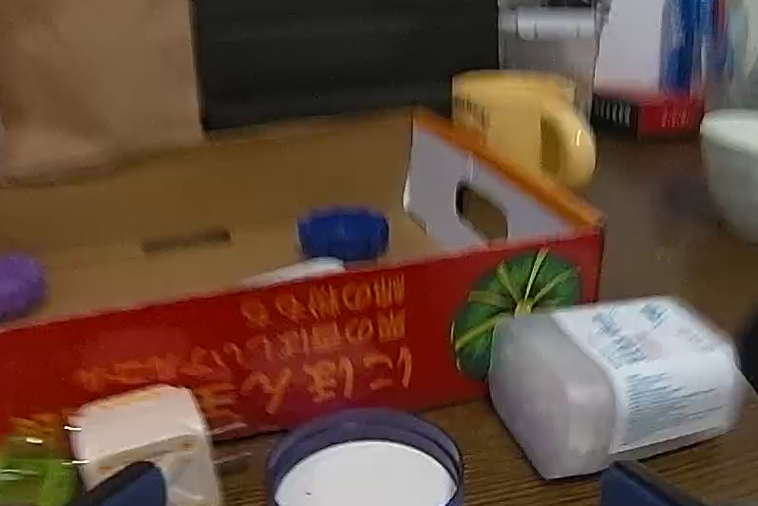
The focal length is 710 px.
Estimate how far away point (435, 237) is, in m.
0.443
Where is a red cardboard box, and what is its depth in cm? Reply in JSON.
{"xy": [199, 363], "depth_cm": 24.0}
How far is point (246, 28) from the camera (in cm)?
54.0
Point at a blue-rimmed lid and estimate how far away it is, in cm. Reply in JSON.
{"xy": [363, 489], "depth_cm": 23.0}
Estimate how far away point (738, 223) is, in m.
0.435
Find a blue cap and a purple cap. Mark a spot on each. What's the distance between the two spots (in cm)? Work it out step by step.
Blue cap: pixel (344, 232), depth ≈ 40.5 cm
Purple cap: pixel (2, 287), depth ≈ 35.8 cm
Offset across the image ≈ 19.4 cm
Depth offset = 40.5 - 35.8 = 4.7 cm
Straight-line distance = √(offset across the image² + depth offset²) = √(19.4² + 4.7²) = 20.0 cm
